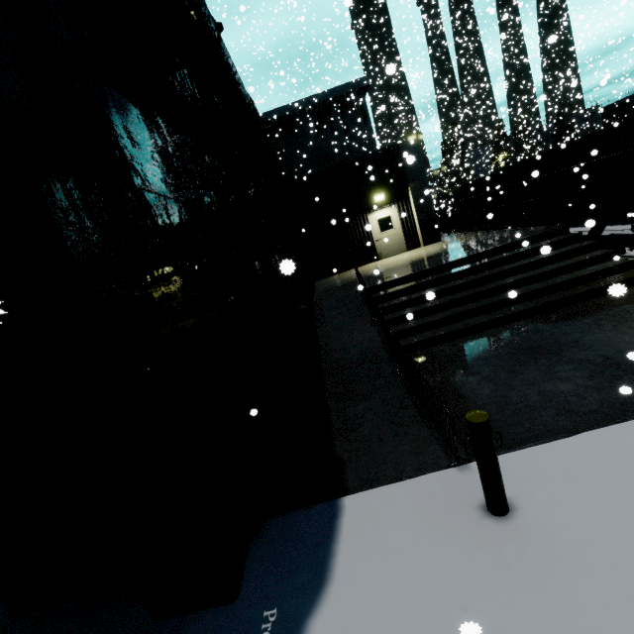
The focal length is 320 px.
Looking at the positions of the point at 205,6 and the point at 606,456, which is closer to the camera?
the point at 606,456

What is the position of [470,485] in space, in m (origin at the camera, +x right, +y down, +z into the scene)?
(1.83, 2.02, 3.79)

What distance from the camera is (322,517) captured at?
4.03m

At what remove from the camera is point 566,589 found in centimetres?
259

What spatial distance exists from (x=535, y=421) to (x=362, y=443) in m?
2.51

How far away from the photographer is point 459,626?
2.58 meters

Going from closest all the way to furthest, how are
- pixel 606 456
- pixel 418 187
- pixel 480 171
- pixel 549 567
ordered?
pixel 549 567 → pixel 606 456 → pixel 418 187 → pixel 480 171

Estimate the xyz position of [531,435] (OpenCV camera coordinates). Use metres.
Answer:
(2.93, 1.61, 4.32)

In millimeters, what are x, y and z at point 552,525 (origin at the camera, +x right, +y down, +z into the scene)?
(2290, 2030, 3086)

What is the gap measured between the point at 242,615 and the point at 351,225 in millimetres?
15257

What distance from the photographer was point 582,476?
3.45 meters

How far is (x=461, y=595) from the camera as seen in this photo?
2.77 metres

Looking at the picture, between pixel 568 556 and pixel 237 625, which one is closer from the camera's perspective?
pixel 568 556

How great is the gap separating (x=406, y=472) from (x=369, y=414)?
125 centimetres

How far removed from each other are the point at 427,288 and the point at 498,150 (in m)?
79.8

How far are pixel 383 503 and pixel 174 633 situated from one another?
8.36 feet

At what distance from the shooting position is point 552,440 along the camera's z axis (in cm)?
414

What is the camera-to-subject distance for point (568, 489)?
133 inches

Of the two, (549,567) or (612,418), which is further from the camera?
(612,418)

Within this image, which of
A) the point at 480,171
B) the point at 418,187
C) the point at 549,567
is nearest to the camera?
the point at 549,567

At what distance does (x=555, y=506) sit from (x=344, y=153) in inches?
1272

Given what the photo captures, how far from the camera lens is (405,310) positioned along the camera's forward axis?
9.23 metres

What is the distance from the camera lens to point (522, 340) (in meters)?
6.91
